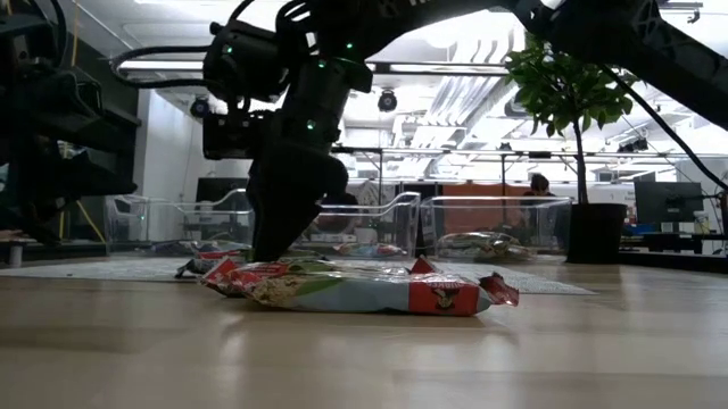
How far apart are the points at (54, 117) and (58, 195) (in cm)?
7.9
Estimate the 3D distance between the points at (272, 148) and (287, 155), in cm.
1.1
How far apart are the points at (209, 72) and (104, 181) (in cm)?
13.6
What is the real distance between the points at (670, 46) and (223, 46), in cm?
42.1
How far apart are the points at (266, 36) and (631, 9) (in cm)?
34.1
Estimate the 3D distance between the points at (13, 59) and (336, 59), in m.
0.240
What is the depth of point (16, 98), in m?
0.263
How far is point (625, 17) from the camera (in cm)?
34.1
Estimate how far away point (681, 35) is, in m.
0.356
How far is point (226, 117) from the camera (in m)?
0.292
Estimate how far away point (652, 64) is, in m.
0.365
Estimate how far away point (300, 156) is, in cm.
25.9
